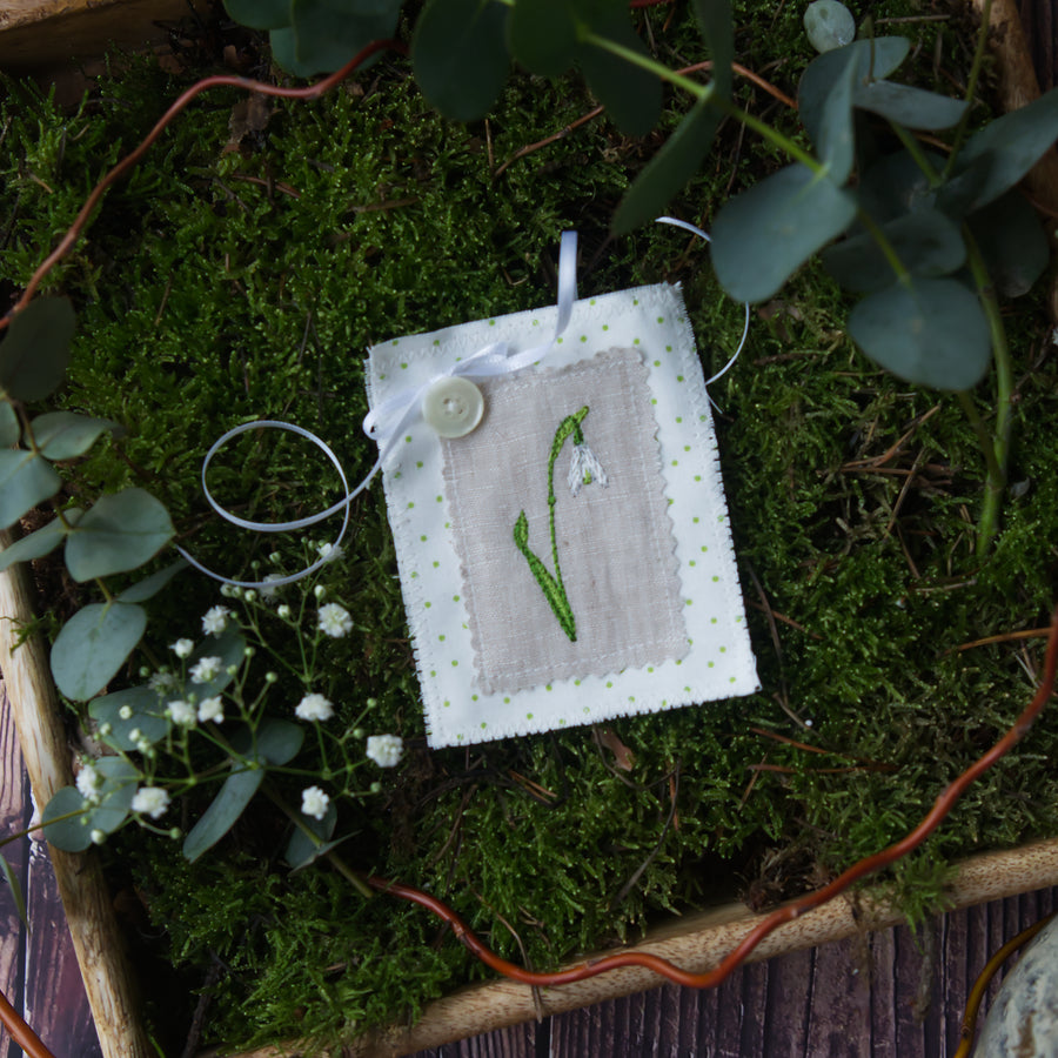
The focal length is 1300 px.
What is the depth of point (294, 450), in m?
0.289
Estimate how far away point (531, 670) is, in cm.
28.8
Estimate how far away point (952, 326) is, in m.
0.236
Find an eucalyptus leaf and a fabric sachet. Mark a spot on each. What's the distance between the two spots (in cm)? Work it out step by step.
Eucalyptus leaf: pixel (925, 333), depth ~ 23.7 cm
Fabric sachet: pixel (564, 524), depth ~ 28.8 cm
Gap across the image ~ 7.3 cm
Depth gap = 28.8 - 23.7 = 5.1 cm
Total distance = sqrt(gap across the image**2 + depth gap**2) = sqrt(7.3**2 + 5.1**2) = 8.9 cm
